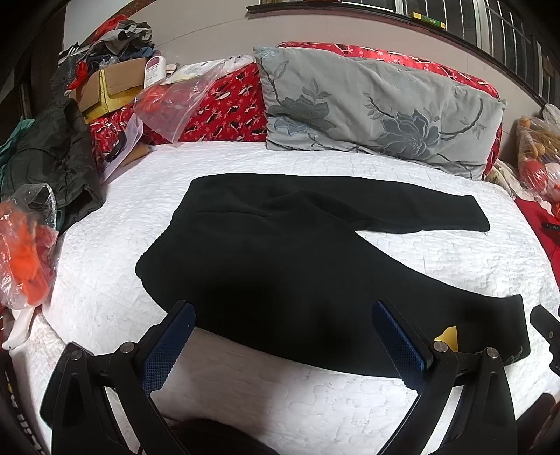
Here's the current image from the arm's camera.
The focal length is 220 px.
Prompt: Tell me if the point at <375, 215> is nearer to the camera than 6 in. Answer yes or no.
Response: No

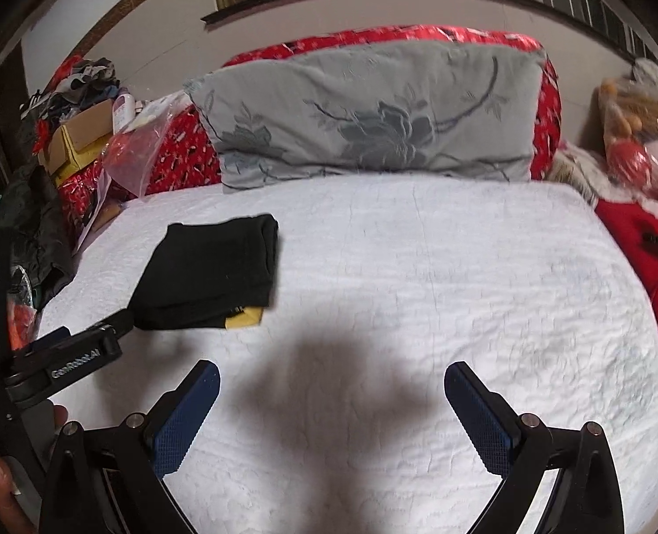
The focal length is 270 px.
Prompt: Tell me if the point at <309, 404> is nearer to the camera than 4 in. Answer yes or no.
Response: No

